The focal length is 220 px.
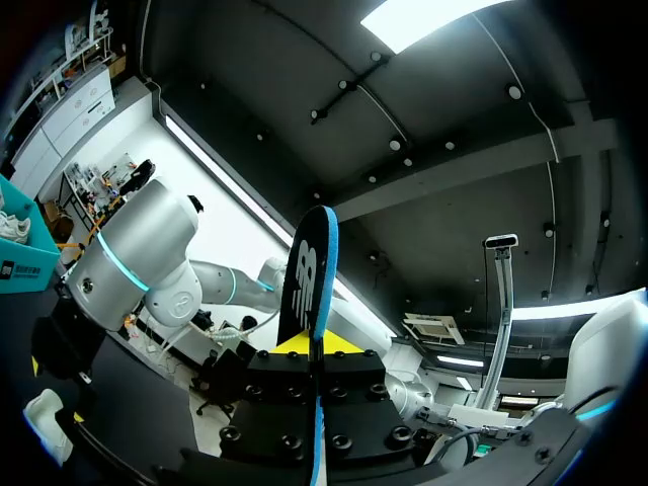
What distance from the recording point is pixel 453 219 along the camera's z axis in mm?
2238

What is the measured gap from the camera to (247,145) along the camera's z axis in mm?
2914

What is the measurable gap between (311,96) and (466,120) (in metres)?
1.707

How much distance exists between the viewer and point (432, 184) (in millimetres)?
1783

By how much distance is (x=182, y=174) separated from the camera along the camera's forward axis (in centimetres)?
268.1

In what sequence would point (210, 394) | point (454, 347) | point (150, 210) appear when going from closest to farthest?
point (150, 210), point (210, 394), point (454, 347)

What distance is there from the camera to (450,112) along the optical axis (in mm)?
1403

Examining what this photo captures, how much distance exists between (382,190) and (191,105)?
3.153 meters

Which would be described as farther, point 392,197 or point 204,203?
point 204,203

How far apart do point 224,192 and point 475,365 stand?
560.6 cm

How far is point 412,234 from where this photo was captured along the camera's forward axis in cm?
287.1

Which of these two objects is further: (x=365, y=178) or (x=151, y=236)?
(x=365, y=178)

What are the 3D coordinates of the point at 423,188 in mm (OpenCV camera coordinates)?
(1021, -592, 1890)

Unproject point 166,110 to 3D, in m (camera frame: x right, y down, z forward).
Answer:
(-2.470, -2.207, 2.211)

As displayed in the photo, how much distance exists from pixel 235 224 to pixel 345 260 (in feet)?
6.244

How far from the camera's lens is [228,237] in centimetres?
301.9

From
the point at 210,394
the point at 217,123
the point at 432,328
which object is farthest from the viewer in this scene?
the point at 432,328

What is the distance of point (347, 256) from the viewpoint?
142.96 inches

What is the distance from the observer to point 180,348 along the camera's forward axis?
232.4 centimetres

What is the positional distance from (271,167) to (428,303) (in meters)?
3.781

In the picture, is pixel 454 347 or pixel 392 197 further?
pixel 454 347

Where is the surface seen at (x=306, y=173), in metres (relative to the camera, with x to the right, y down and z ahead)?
(-0.225, -1.170, 3.201)

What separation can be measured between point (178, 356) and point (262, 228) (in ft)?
8.123
